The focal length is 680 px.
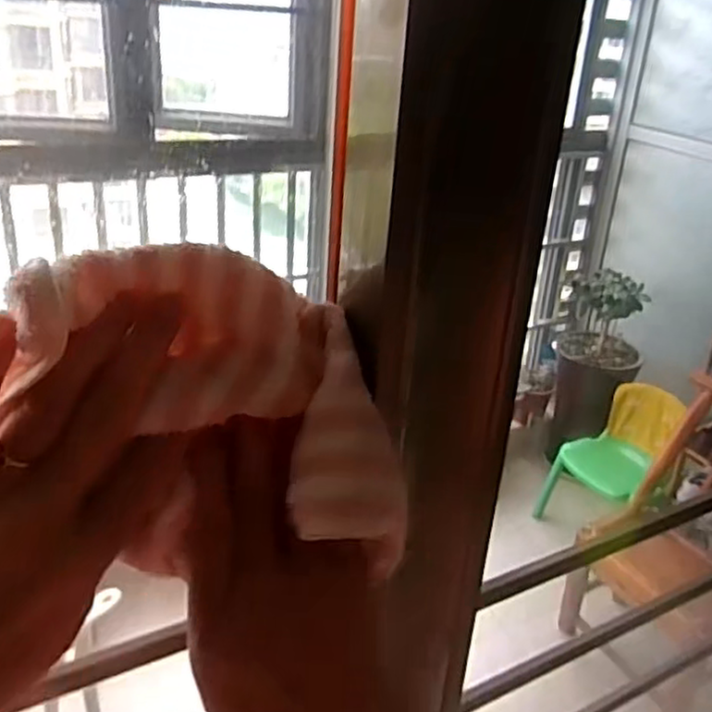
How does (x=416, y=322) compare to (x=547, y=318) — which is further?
(x=547, y=318)

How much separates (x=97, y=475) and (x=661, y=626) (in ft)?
5.689

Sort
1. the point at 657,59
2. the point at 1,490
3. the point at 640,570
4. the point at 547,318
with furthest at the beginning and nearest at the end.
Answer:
the point at 547,318
the point at 657,59
the point at 640,570
the point at 1,490

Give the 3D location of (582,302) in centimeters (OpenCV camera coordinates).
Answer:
(79.1, -19.1, 234.7)

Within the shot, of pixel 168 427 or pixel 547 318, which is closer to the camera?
pixel 168 427

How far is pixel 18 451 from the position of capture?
0.246m

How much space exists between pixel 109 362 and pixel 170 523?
7.4cm

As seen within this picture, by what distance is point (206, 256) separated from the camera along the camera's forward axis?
0.277m

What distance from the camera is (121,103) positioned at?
167.2 centimetres

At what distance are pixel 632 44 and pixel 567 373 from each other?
1157 mm

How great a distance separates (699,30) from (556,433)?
1.436 meters

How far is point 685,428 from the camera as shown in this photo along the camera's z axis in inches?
74.37

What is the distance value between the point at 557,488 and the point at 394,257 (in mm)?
2164

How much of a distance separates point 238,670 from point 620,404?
2.221 m

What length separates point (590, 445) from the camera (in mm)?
2243

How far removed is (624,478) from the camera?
6.896 feet

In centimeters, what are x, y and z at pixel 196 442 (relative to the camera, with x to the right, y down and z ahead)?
(-6.9, 3.6, 30.4)

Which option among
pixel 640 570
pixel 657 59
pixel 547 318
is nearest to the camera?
pixel 640 570

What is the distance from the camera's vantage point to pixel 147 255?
0.883 feet

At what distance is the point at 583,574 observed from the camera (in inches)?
74.43

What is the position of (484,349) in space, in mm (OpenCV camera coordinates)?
(58, -4, 309)

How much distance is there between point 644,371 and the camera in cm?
259.3

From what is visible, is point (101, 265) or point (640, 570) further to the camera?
point (640, 570)
